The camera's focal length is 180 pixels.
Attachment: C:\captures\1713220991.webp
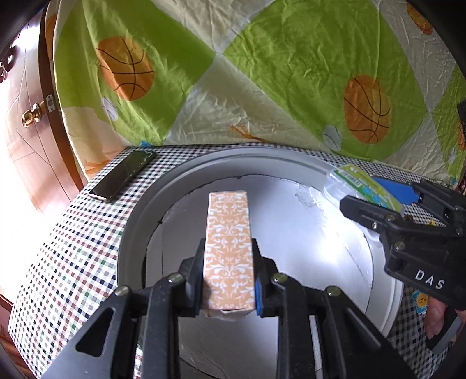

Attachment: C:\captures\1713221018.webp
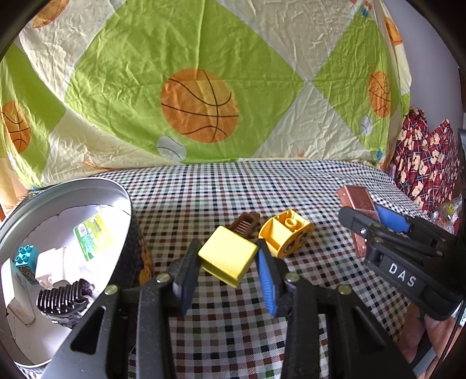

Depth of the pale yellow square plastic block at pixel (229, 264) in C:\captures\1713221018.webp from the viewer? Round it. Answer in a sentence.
The depth of the pale yellow square plastic block at pixel (229, 264) in C:\captures\1713221018.webp is 0.10 metres.
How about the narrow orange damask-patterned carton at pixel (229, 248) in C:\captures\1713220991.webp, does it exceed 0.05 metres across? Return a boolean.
False
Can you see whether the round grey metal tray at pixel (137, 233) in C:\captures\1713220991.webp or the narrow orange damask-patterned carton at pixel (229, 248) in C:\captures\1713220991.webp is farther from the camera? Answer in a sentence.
Between the round grey metal tray at pixel (137, 233) in C:\captures\1713220991.webp and the narrow orange damask-patterned carton at pixel (229, 248) in C:\captures\1713220991.webp, the one lying at greater depth is the round grey metal tray.
